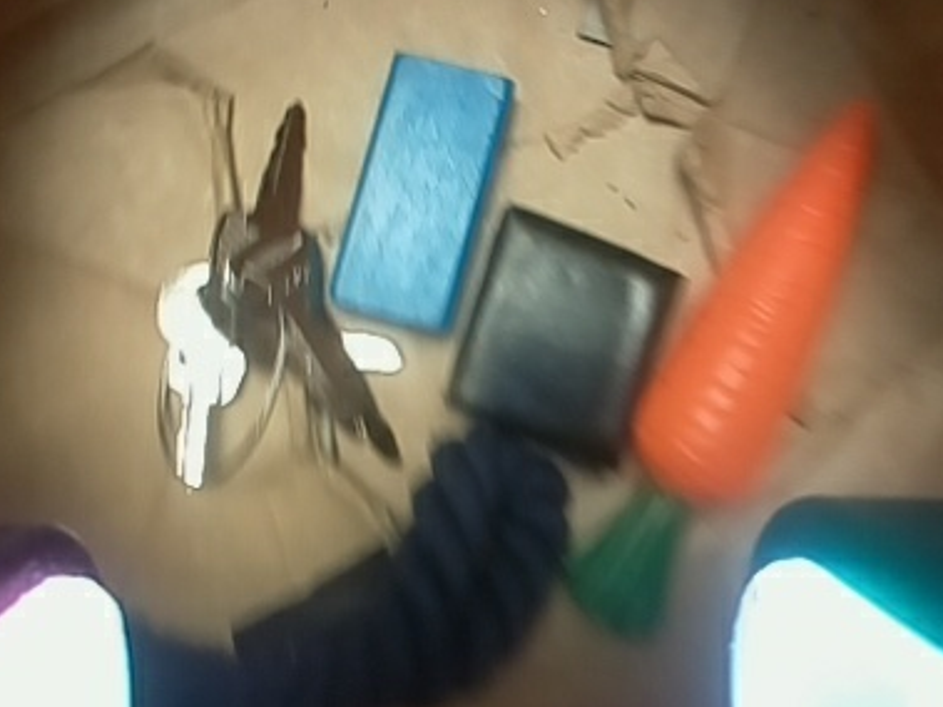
Counting the toy carrot near (722, 392) and the blue block near (434, 148), how many lie further left in the image than the blue block near (434, 148): one or none?
Answer: none
If every pixel's y is replaced by the image height minus y, which side of the blue block near (434, 148) does the toy carrot near (722, 392) land on, left or right?
Answer: right
